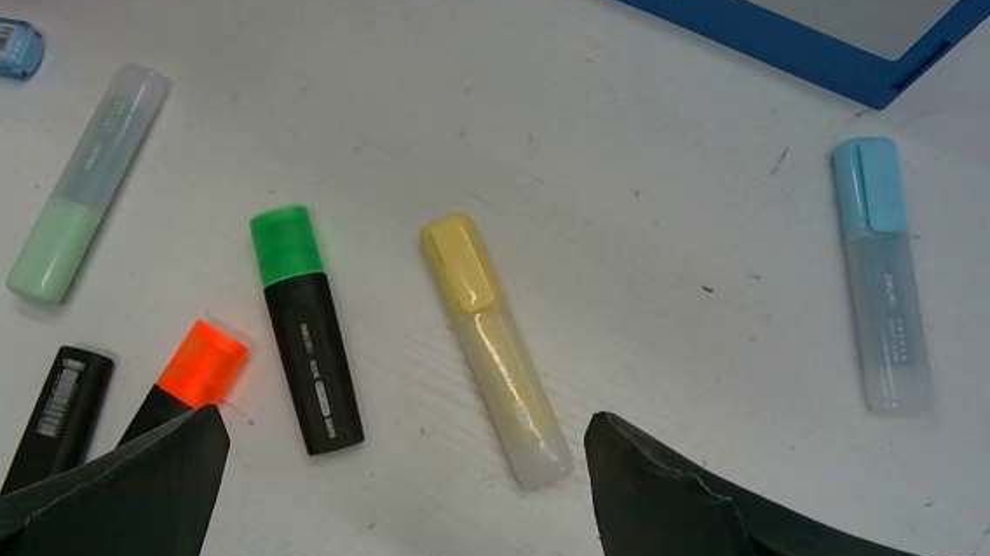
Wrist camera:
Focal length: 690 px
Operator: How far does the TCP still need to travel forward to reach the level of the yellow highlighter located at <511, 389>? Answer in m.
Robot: 0.079
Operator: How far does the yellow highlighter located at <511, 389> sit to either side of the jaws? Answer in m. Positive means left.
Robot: -0.037
